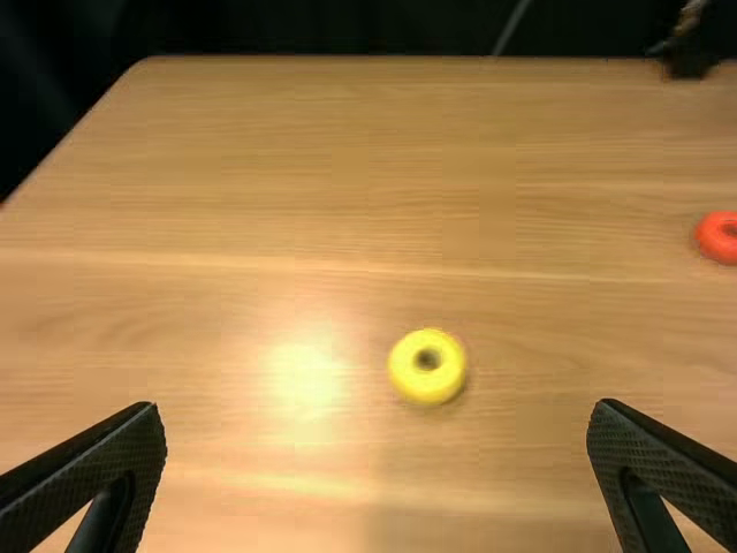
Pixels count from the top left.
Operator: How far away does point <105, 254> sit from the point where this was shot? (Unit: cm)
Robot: roughly 37.6 cm
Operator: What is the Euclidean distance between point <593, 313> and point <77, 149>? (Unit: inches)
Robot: roughly 20.5 in
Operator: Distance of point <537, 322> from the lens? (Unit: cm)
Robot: roughly 31.7 cm
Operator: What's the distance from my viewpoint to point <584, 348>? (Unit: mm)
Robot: roughly 302 mm
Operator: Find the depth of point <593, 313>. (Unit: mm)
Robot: roughly 319 mm
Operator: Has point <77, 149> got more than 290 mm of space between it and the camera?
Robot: yes
